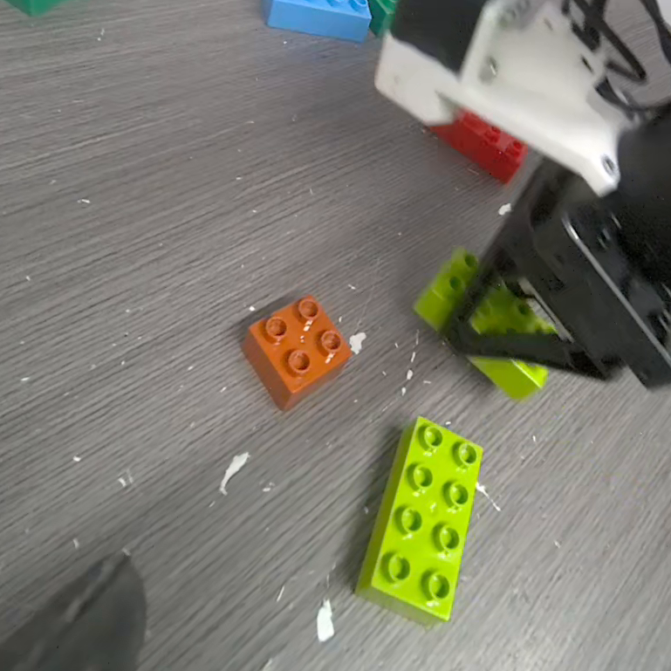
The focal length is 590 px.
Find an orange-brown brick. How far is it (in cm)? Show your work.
Location: (293, 343)
Endpoints: (257, 375), (331, 321)
Size in the image = √((331 − 257)² + (375 − 321)²) = 92 px
Actual size ≈ 3.6 cm
Depth = focal length × actual size / size in the image = 590 × 3.6 / 92 = 23.1 cm
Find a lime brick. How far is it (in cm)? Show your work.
Location: (409, 572)
Endpoints: (380, 509), (466, 532)
Size in the image = √((466 − 380)² + (532 − 509)²) = 89 px
Actual size ≈ 3.4 cm
Depth = focal length × actual size / size in the image = 590 × 3.4 / 89 = 22.5 cm
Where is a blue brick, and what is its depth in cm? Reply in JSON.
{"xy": [311, 2], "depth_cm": 35.9}
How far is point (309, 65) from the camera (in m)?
0.358
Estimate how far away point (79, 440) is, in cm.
20.7
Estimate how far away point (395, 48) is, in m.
0.197
